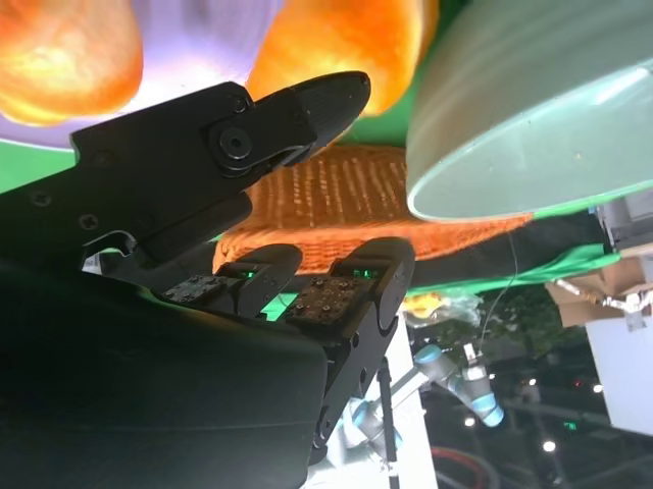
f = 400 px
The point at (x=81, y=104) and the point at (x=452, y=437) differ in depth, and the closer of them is the point at (x=81, y=104).
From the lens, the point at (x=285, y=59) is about 0.139m away.
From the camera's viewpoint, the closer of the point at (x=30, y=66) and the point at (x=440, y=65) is the point at (x=30, y=66).
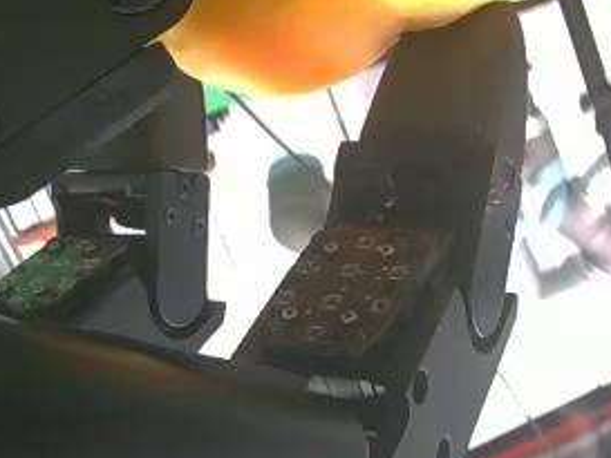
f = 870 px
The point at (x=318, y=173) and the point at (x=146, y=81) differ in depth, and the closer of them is the point at (x=146, y=81).
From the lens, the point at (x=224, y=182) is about 1.876m away.
